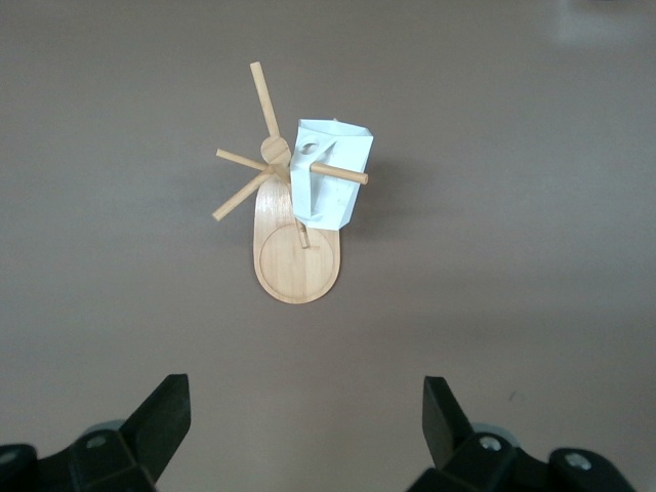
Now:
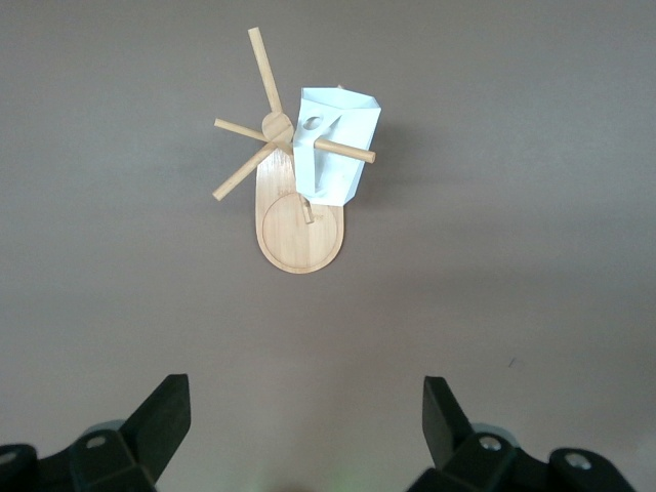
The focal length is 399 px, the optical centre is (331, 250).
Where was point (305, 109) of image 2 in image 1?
[302, 136]
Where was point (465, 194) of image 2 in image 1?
[458, 225]
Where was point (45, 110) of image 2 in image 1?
[55, 145]
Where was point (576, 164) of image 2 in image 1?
[563, 196]
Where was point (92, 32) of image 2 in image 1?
[105, 75]
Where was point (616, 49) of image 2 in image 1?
[592, 92]
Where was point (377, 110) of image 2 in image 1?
[370, 138]
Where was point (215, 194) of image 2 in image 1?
[215, 214]
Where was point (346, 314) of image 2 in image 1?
[343, 345]
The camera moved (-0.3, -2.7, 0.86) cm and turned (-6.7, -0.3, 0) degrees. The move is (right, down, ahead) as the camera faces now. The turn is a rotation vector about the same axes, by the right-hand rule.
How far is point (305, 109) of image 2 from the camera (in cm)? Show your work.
In image 1: (302, 136)
Lens distortion: small
Corrected for the turn = (302, 136) rotated by (6.7, 0.3, 0) degrees = (303, 84)
Parallax in y = 84 - 109 = -25 px
Pixels from centre = 84 - 250 = -166 px
Depth = (focal length * move down - pixels from centre * move ahead) / parallax = (399 * (-2.7) - (-166) * 0.86) / (-25) = (-1077.3 - (-142.76)) / (-25) = -934.54 / (-25) = 37.4 cm
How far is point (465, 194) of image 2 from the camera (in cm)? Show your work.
In image 1: (458, 225)
Lens distortion: small
Corrected for the turn = (458, 225) rotated by (6.7, 0.3, 0) degrees = (462, 178)
Parallax in y = 178 - 194 = -16 px
Pixels from centre = 178 - 250 = -72 px
Depth = (focal length * move down - pixels from centre * move ahead) / parallax = (399 * (-2.7) - (-72) * 0.86) / (-16) = (-1077.3 - (-61.92)) / (-16) = -1015.38 / (-16) = 63.5 cm
